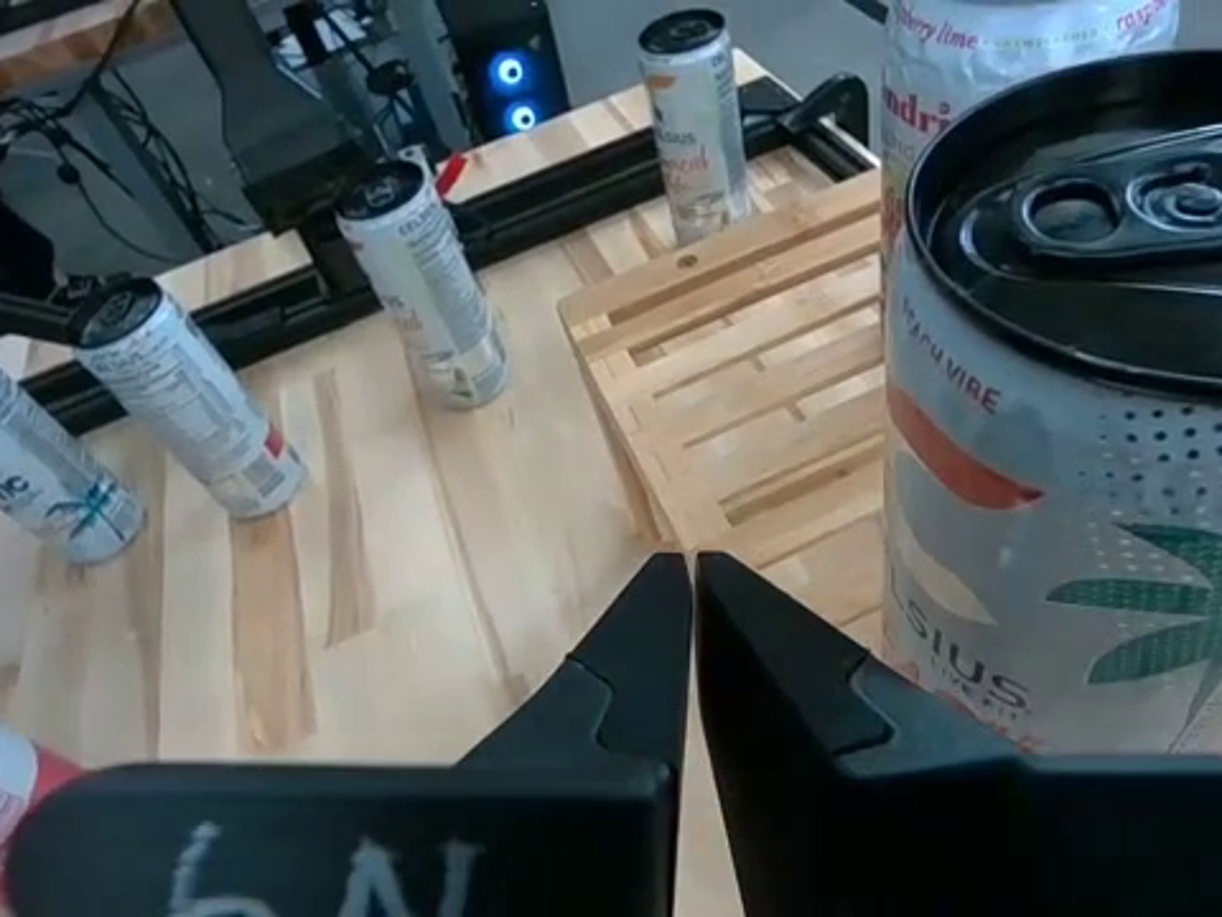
How wide is the silver can at <393, 217> where the fingers would close on it? (Unit: centimeters)
5.5 cm

What's the z-distance of the tall can at <688, 72> from the camera? (Unit: centimeters)
49.0 cm

How long do you think the silver can at <393, 217> is? (Unit: centimeters)
15.7 cm

How far does the silver can at <393, 217> lie from the point of view of this shot? (Unit: centimeters)
44.2 cm

